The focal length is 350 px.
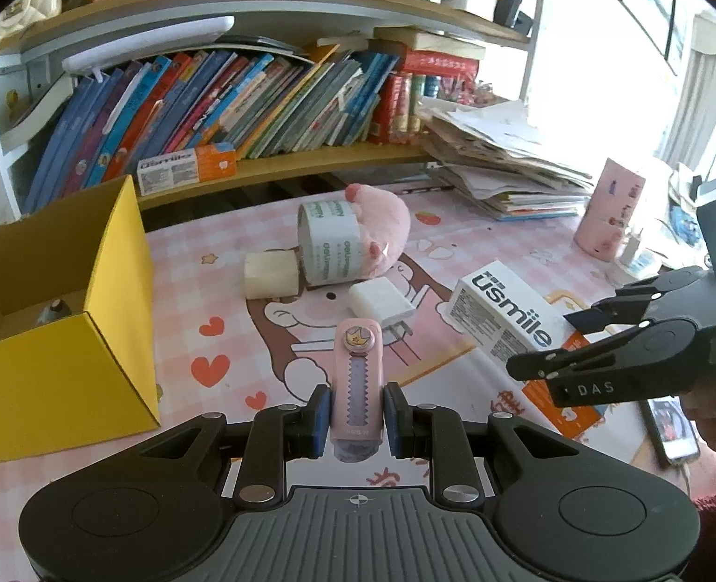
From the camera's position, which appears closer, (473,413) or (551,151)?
(473,413)

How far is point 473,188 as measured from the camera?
48.2 cm

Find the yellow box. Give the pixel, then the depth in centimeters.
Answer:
[122,284], 21.3 centimeters

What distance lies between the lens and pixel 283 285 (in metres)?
0.328

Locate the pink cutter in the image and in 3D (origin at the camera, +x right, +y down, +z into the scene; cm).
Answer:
(358, 373), at (0.0, 3.2, 13.3)

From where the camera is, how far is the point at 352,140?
598mm

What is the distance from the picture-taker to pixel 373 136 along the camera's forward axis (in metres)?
0.622

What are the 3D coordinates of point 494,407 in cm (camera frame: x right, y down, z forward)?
(11.2, 9.5, 25.8)

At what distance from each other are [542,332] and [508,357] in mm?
31

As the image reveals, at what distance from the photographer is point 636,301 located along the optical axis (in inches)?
6.95

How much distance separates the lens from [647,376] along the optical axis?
111 millimetres

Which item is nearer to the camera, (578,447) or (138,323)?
(578,447)

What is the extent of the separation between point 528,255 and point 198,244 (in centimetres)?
44.2

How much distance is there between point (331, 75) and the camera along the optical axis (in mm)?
496

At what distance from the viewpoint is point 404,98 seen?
587 millimetres

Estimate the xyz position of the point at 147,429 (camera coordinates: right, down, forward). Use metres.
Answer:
(-0.156, 0.100, 0.207)

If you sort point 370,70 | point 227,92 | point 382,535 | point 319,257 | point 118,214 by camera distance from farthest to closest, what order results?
1. point 370,70
2. point 227,92
3. point 319,257
4. point 118,214
5. point 382,535

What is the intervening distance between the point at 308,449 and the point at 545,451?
0.212ft

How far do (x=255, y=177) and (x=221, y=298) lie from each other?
23.2 cm
